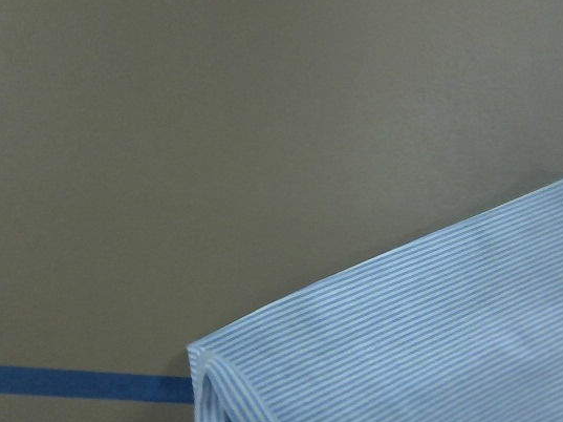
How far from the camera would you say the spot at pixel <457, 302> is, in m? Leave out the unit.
0.22

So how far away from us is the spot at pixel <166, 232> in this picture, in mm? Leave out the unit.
213

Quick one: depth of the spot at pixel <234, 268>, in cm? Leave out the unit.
21

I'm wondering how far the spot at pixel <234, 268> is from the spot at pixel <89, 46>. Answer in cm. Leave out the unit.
13

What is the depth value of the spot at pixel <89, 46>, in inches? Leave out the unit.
10

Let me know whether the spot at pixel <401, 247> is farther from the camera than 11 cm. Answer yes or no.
yes

